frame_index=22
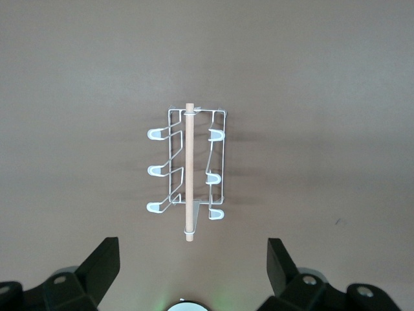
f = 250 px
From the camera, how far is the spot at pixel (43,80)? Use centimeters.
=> 58.2
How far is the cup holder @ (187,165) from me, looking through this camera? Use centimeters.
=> 43.0
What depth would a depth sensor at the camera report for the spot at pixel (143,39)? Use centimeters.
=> 55.6
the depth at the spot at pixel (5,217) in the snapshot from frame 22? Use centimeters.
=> 65.8
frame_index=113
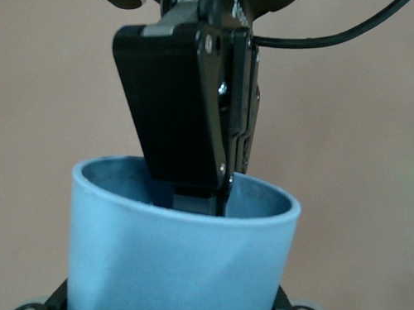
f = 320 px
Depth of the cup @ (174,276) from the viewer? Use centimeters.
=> 8.4
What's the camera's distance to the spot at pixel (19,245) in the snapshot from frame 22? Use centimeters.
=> 67.4
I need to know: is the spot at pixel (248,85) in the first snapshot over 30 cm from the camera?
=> yes
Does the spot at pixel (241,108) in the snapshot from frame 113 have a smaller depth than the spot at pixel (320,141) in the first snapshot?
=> yes
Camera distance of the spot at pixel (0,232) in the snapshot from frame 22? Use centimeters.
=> 66.7
